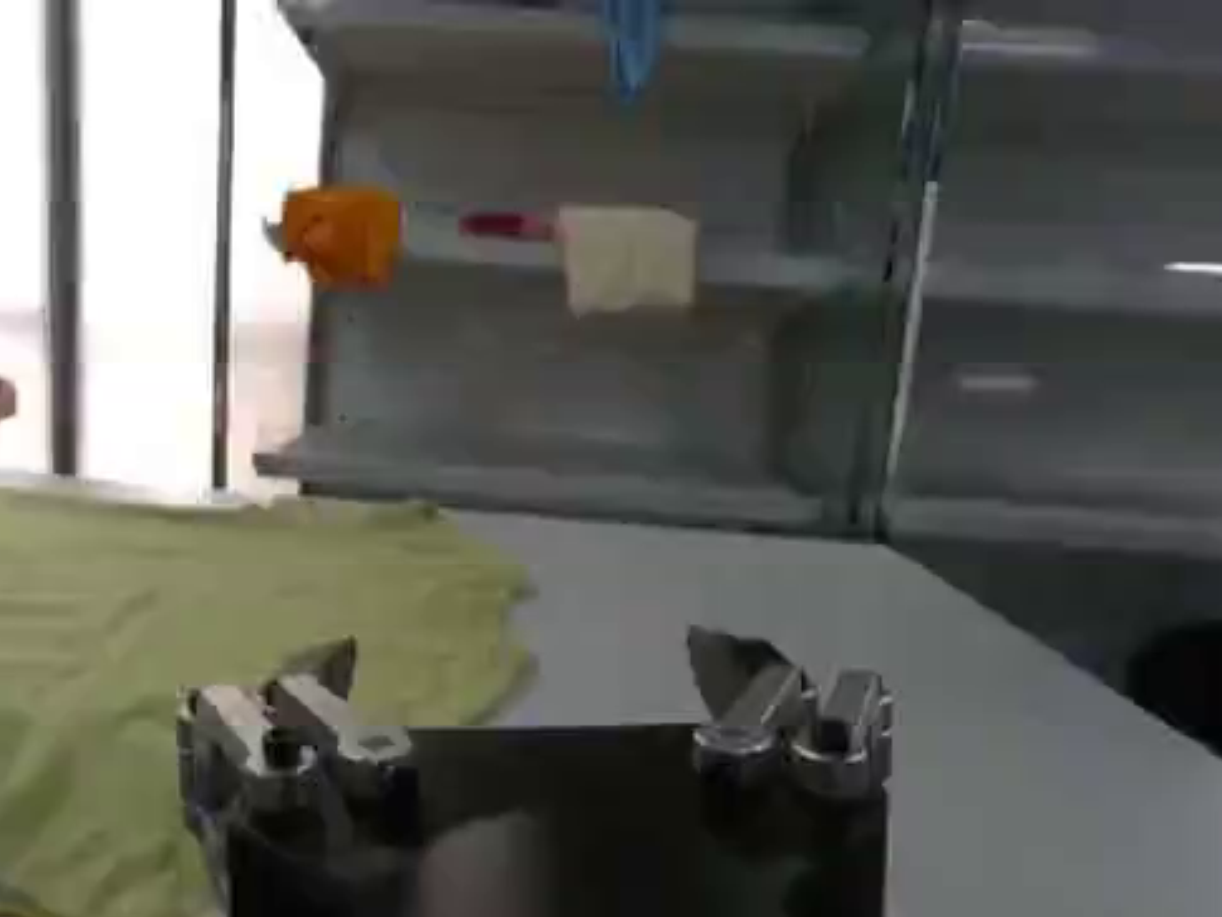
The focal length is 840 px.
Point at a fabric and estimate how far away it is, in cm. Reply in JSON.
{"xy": [626, 243], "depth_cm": 123.6}
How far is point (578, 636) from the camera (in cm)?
46.0
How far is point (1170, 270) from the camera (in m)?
1.288
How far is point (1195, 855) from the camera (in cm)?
30.7
